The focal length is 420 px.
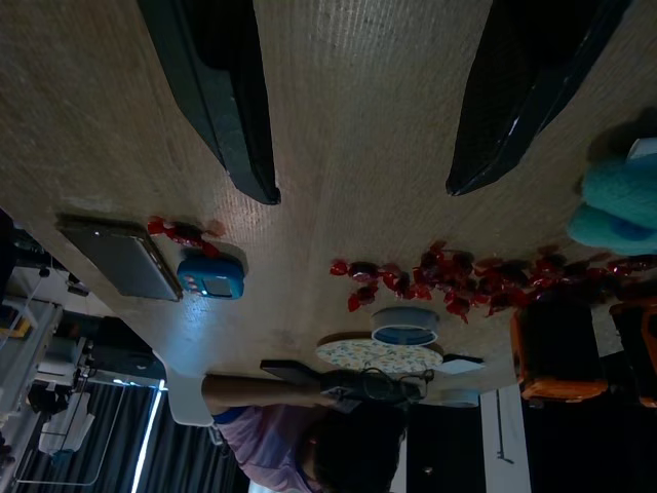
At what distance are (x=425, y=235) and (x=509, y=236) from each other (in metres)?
0.065

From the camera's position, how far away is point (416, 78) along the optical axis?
19.6 cm

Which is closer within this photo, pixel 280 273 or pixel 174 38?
pixel 174 38

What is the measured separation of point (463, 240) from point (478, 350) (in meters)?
0.349

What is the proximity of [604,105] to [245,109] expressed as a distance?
0.199m

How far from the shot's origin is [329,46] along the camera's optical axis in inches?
7.25

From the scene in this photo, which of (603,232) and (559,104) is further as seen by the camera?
(603,232)

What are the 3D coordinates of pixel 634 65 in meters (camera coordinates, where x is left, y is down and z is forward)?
(-0.133, -0.077, 0.182)

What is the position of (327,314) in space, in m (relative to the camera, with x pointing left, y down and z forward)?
(0.000, 0.091, 0.521)

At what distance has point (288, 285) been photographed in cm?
44.6

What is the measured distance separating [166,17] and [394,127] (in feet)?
0.588

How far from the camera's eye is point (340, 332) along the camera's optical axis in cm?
58.1

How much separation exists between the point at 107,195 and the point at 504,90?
322 millimetres

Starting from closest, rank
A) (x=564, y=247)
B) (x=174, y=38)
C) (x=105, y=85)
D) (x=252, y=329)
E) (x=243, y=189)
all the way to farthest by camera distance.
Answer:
(x=174, y=38), (x=243, y=189), (x=105, y=85), (x=564, y=247), (x=252, y=329)

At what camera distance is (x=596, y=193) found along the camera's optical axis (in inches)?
8.74

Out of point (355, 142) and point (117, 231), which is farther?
point (117, 231)

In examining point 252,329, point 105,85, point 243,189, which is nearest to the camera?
point 243,189

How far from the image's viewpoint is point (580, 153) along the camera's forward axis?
232mm

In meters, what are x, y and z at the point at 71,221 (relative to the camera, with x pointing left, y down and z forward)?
(0.223, -0.017, 0.362)

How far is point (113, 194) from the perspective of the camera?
32.2cm

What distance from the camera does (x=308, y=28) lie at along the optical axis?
17.8 centimetres

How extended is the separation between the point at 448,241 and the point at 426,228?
0.090 feet

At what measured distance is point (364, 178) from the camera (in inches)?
10.64
